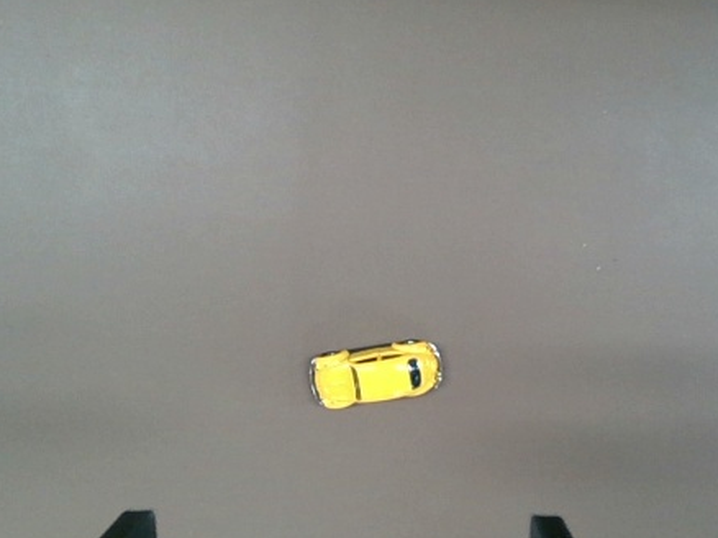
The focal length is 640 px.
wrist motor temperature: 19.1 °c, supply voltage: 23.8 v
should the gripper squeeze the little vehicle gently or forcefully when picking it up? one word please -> gently
How much does the wrist need to advance for the fingertips to be even with the car near (376, 374)? Use centimeters. Digits only. -> 35.2
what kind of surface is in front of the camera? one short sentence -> it's a plain, flat grey-brown surface.
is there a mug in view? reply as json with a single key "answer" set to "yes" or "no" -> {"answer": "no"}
How far left or right should I steer the arm to line up with the car near (376, 374)? Use centimeters. -> right 0.2
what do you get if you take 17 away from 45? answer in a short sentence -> 45 minus 17 is 28.
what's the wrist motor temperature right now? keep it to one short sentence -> the wrist motor temperature is 19.1 °c.
